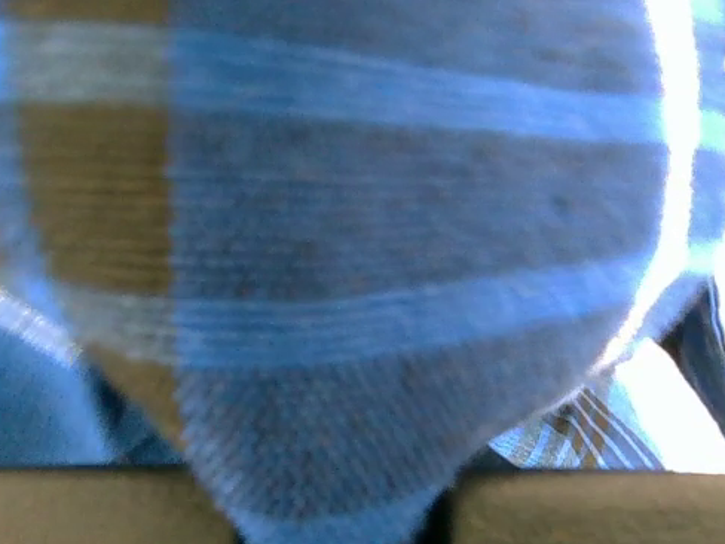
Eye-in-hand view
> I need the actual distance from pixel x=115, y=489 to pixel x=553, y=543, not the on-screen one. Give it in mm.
Close to 25 millimeters.
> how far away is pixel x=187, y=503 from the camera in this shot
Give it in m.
Approximately 0.033 meters.
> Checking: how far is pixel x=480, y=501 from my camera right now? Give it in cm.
The camera is 3.5 centimeters from pixel x=480, y=501.
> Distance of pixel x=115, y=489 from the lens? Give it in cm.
I'd say 3.4 centimeters.
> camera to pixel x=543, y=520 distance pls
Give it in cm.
Close to 3.2 centimeters.
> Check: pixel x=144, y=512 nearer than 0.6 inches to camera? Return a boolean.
false
